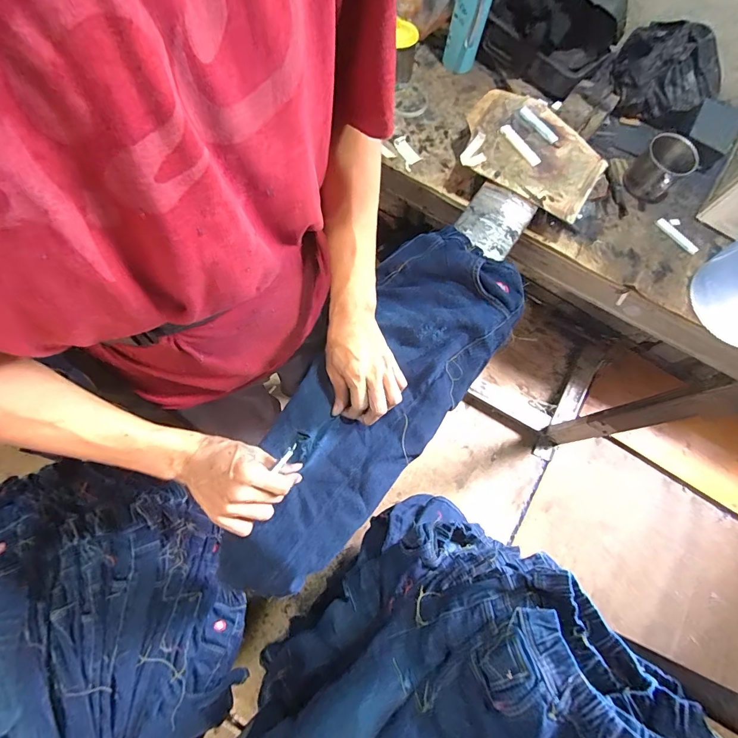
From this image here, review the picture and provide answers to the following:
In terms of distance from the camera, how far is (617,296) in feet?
2.235

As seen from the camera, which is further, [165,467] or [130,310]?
[165,467]

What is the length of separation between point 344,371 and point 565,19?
721 mm

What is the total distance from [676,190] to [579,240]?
0.743ft

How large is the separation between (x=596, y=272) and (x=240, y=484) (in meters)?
0.644

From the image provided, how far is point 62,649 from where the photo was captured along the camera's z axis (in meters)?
0.623

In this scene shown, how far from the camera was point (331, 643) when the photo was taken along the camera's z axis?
0.846 m

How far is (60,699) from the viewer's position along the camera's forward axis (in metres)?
0.618

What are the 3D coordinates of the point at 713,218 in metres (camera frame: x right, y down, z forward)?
(0.599, -0.262, 0.671)

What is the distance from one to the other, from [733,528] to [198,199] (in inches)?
75.25

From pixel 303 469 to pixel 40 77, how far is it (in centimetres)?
42.0

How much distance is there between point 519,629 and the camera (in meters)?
0.493

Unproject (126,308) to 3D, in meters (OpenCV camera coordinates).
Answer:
(-0.175, -0.044, 0.280)

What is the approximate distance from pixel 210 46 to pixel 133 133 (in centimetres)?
5.9

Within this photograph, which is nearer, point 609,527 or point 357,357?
point 357,357

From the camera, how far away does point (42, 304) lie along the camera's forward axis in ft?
0.789

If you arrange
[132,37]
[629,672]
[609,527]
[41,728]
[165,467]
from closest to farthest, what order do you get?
[132,37] → [165,467] → [629,672] → [41,728] → [609,527]

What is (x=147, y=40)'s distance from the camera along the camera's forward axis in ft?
0.551

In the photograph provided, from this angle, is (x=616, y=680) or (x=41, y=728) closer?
(x=616, y=680)

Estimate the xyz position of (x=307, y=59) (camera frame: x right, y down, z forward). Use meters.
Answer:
(-0.039, -0.197, 0.246)

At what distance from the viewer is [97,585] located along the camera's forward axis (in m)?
0.640

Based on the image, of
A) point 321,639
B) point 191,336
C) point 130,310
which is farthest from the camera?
point 321,639

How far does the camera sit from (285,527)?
0.478 m
